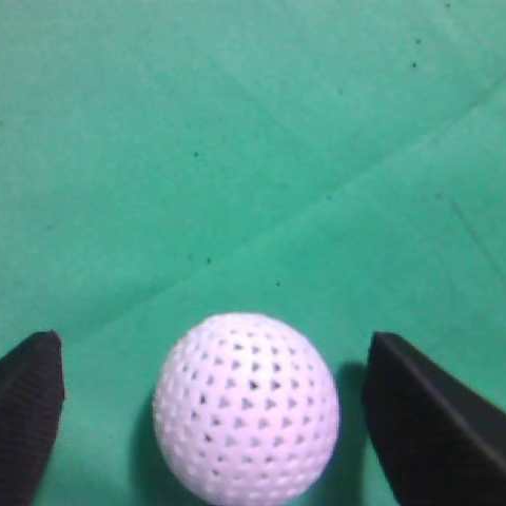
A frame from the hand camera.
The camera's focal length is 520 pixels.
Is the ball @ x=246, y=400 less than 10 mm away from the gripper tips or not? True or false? False
